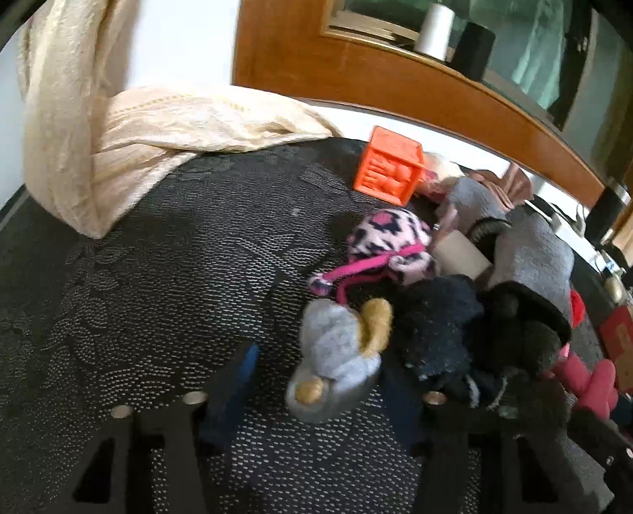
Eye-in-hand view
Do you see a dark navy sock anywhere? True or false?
True
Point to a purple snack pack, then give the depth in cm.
This photo doesn't show any purple snack pack.
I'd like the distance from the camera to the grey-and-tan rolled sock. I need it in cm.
The depth of the grey-and-tan rolled sock is 8.9 cm.
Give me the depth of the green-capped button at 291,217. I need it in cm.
I can't find the green-capped button in this picture.
